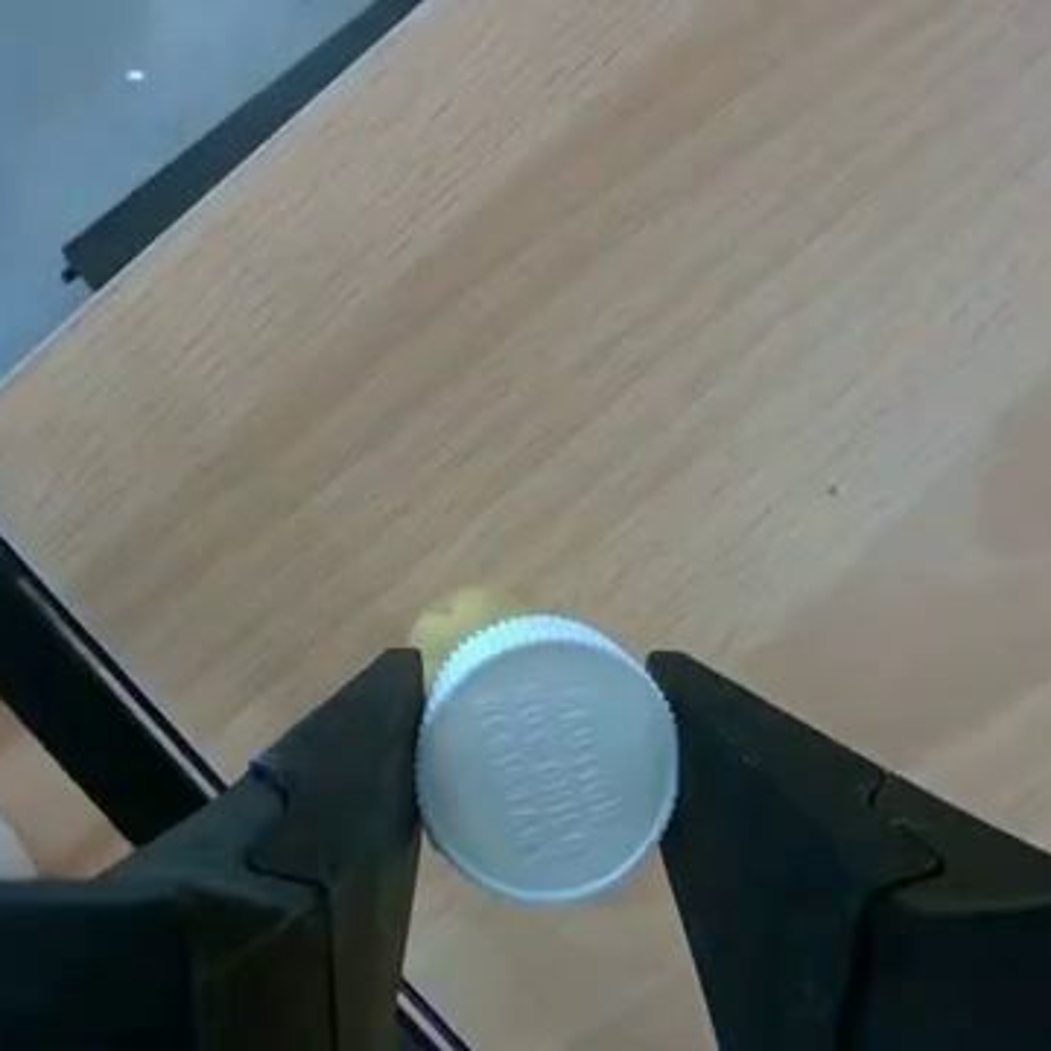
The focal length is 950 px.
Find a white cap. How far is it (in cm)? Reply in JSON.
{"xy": [547, 734], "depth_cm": 8.9}
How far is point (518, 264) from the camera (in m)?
0.15
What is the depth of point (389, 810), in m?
0.08
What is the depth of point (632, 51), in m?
0.16
